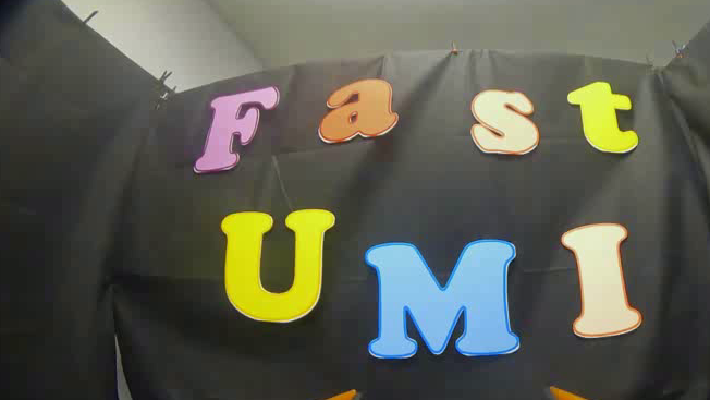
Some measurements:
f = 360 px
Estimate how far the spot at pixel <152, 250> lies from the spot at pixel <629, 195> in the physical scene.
approx 142.2 cm
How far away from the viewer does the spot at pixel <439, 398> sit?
69.1 cm from the camera.
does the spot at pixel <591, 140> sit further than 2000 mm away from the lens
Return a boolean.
False
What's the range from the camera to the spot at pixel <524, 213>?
Estimated at 79.8 cm.
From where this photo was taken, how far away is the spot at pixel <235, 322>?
It's about 88.7 cm away.
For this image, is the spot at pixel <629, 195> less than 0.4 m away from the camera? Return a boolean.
False
